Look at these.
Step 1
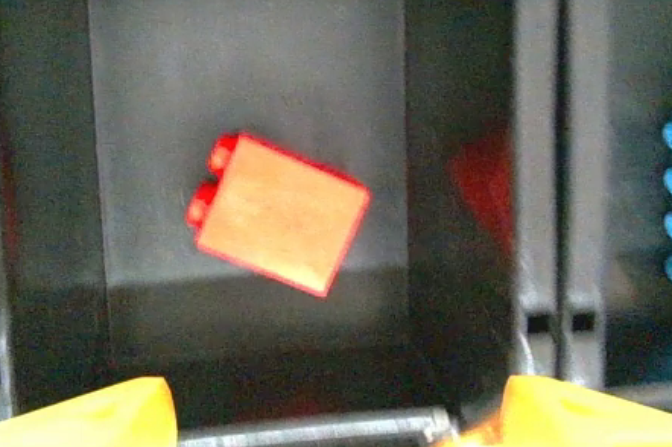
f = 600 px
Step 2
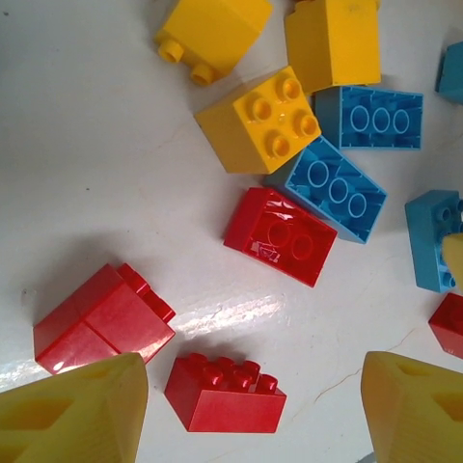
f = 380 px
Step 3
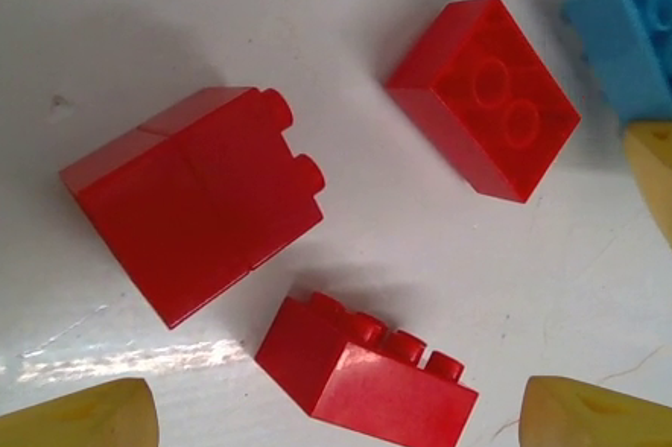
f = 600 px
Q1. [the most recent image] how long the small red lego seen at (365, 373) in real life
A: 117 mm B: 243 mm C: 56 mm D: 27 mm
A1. C: 56 mm

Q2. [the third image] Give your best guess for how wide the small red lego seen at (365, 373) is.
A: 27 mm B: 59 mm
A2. A: 27 mm

